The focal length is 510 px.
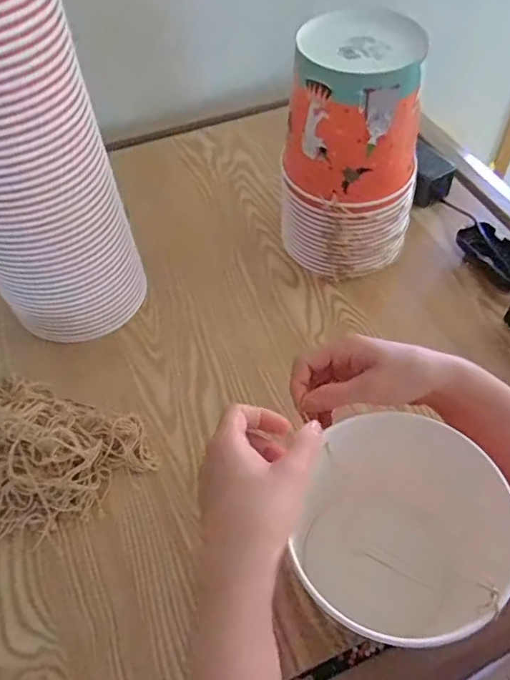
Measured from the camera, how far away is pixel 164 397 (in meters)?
0.570

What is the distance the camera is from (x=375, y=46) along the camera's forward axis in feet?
1.732

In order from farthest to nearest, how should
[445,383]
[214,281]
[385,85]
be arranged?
1. [214,281]
2. [385,85]
3. [445,383]

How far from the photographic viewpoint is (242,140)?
858 millimetres

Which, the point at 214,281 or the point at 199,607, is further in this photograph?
the point at 214,281

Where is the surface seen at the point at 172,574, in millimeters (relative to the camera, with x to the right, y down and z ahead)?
(-75, 215, 450)

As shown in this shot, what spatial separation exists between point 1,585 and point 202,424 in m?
0.234

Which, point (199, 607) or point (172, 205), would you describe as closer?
point (199, 607)

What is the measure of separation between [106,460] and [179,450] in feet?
0.238

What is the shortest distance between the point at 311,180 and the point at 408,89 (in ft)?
0.417

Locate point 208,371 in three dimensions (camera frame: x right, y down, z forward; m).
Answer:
(-0.052, 0.038, 0.584)

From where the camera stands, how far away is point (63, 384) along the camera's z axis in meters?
0.583

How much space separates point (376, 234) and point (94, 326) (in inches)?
13.81

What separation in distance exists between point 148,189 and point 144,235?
10.0cm

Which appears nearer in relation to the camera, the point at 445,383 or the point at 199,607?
the point at 445,383

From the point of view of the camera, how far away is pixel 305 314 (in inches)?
24.61

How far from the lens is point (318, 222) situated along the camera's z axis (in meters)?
0.603

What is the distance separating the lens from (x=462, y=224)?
67.7 centimetres

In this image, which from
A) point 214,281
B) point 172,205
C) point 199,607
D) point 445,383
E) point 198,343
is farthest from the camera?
point 172,205

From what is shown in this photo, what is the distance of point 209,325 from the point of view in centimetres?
63.1

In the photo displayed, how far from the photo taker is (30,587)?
17.41 inches

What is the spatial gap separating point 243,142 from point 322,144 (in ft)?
1.128

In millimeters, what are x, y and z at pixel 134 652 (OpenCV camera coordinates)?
(-102, 265, 411)
